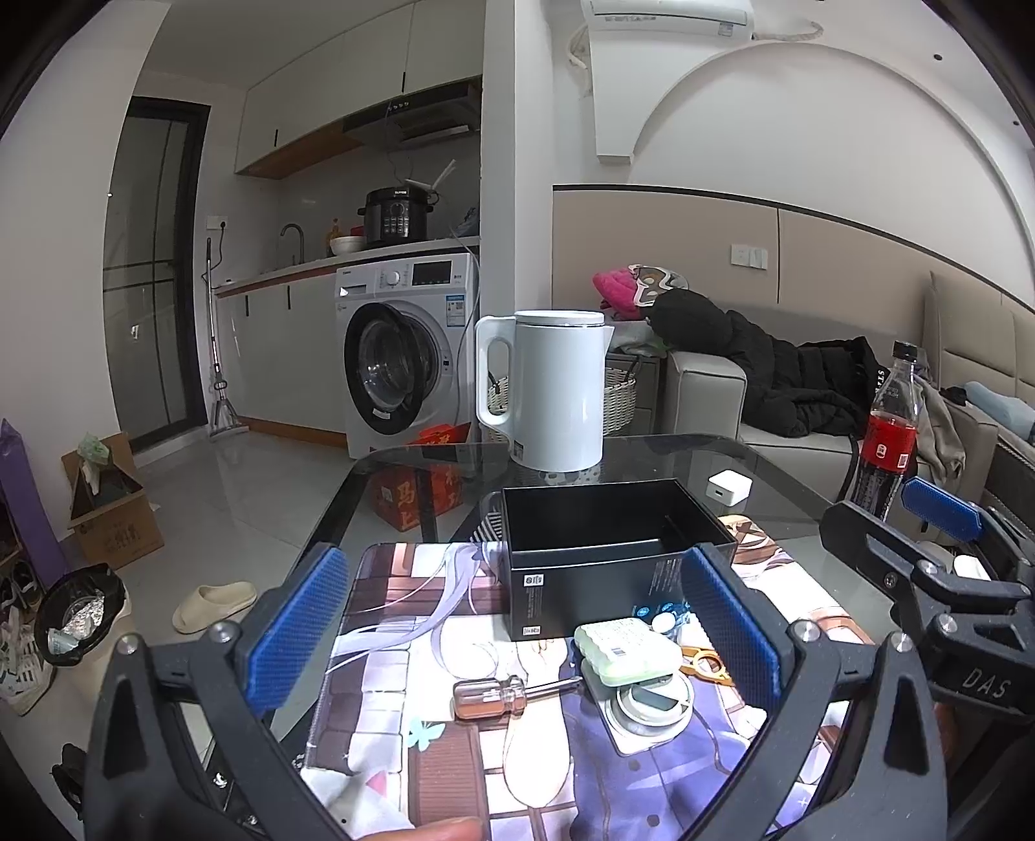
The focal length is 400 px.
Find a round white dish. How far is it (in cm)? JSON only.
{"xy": [651, 702], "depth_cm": 18.5}
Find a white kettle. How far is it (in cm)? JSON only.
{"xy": [550, 389], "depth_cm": 53.7}
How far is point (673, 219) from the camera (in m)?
1.46
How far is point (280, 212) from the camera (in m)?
2.07
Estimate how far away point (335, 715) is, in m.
0.19
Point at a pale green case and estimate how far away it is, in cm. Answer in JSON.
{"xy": [625, 647], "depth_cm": 21.0}
